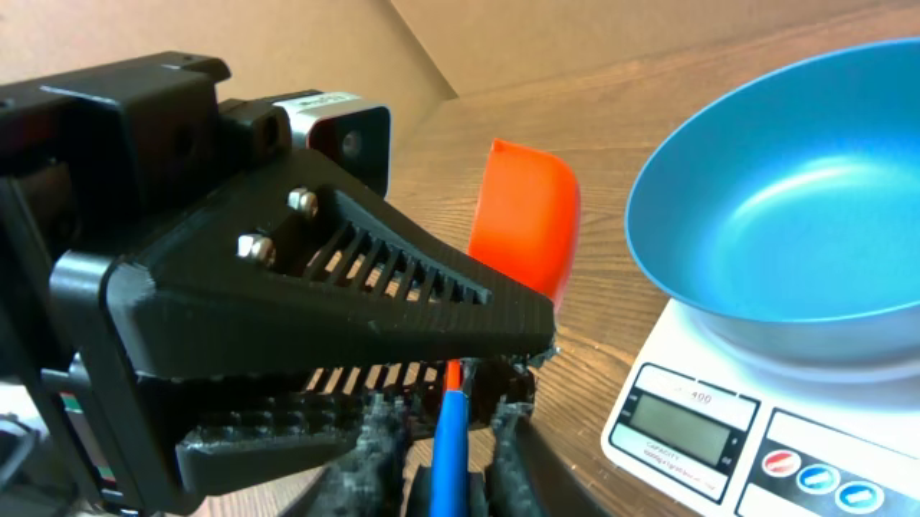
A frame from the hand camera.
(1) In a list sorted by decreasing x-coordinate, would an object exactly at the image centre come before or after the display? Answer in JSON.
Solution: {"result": "after"}
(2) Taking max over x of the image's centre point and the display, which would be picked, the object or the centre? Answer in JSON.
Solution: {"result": "the object"}
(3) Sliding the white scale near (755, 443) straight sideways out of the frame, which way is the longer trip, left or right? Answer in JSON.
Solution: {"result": "left"}
